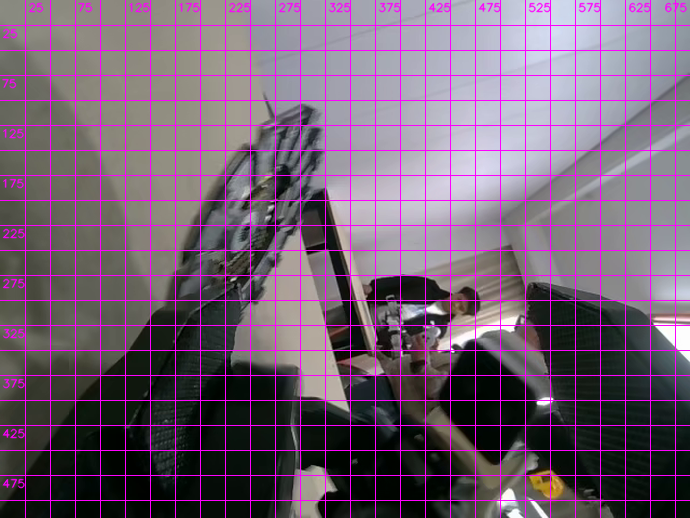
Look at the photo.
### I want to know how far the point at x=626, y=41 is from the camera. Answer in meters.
The distance between the lens and the point at x=626, y=41 is 1.078 m.

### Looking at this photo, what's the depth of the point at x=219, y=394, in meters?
From where the picture was taken, the point at x=219, y=394 is about 0.083 m away.

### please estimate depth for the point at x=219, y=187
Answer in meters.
Relative to the camera, the point at x=219, y=187 sits at a depth of 0.085 m.

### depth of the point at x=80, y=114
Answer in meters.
From the viewpoint of this photo, the point at x=80, y=114 is 0.157 m away.

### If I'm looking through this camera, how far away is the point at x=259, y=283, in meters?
Judging by eye, the point at x=259, y=283 is 0.163 m from the camera.

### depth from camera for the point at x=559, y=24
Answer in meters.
The distance between the lens and the point at x=559, y=24 is 0.948 m.

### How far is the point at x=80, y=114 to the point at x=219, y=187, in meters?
In the real scene, the point at x=80, y=114 and the point at x=219, y=187 are separated by 0.112 m, point to point.

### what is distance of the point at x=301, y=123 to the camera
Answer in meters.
The picture puts the point at x=301, y=123 at a depth of 0.113 m.

